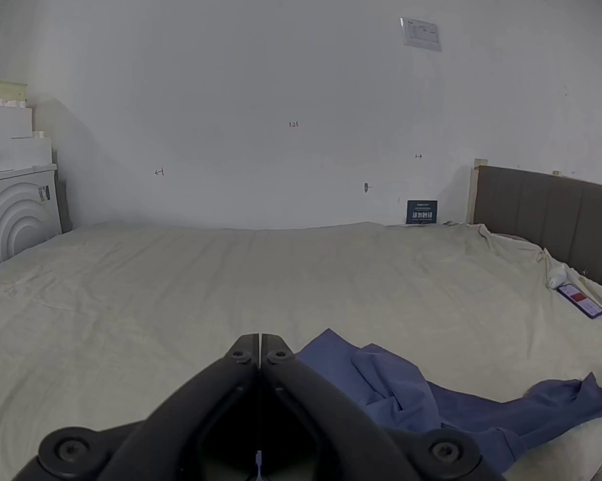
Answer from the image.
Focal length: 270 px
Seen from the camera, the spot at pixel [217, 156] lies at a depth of 115.1 cm.
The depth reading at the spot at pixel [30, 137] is 79.8 cm.
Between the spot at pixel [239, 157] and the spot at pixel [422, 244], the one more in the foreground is the spot at pixel [422, 244].
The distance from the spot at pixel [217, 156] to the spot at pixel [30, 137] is 98.6 cm.
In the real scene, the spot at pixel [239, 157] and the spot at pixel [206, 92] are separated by 34.4 cm, point to point.
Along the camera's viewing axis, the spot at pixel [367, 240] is 102.9 cm out.
